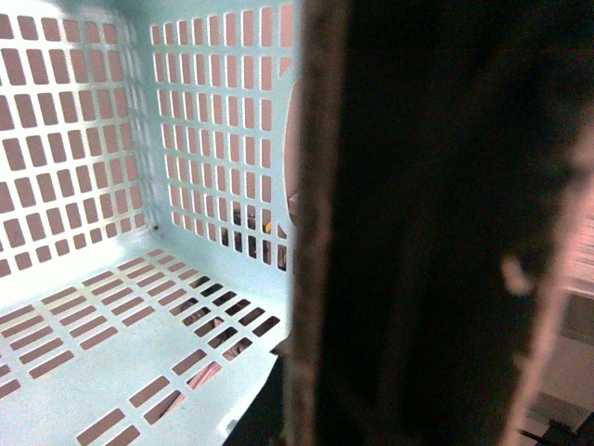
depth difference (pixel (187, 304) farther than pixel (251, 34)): 0.05 metres.
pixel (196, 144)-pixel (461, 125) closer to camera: Pixel (461, 125).
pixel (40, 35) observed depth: 0.23 metres.
